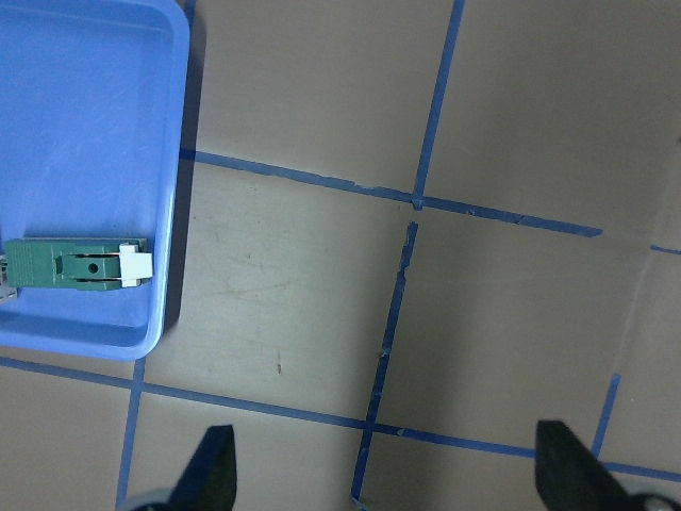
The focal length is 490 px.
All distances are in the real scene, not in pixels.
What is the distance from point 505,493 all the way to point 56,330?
19.25 inches

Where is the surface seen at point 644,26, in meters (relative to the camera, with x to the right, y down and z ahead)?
(0.280, -0.216, 0.457)

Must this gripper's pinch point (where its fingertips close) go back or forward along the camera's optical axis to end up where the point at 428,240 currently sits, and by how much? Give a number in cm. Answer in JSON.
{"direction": "forward", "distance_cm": 32.5}

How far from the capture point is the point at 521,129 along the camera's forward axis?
0.47 metres

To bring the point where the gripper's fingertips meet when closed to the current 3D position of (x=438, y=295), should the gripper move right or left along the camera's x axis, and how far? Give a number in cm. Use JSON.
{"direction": "right", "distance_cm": 8.3}

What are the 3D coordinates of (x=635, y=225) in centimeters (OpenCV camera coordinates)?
(28.8, -3.2, 48.6)

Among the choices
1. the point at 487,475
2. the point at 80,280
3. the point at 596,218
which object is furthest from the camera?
the point at 487,475

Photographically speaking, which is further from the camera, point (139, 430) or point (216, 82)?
point (139, 430)

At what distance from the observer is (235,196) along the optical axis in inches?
18.75

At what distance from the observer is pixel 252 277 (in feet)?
1.60

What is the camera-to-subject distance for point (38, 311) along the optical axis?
48.7 cm

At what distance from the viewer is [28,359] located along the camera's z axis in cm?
49.7

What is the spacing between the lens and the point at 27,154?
0.47 m

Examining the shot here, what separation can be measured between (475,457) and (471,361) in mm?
106

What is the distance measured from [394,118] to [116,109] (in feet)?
0.85

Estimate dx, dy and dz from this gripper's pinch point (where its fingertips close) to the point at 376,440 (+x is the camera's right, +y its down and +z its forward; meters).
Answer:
(0.022, 0.133, 0.355)

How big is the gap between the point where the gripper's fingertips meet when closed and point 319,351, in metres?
0.34

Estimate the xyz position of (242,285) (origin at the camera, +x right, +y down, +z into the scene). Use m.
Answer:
(-0.101, 0.028, 0.490)

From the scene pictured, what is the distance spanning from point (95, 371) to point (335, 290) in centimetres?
25.8

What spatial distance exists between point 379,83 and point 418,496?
0.42 metres

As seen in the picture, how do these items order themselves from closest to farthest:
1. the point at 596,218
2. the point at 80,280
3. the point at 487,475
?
the point at 80,280
the point at 596,218
the point at 487,475

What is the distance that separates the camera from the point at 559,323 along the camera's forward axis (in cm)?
50.0

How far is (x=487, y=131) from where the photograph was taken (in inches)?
18.52

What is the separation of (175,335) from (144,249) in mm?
94

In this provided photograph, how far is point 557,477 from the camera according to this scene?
0.429ft

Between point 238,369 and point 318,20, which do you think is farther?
point 238,369
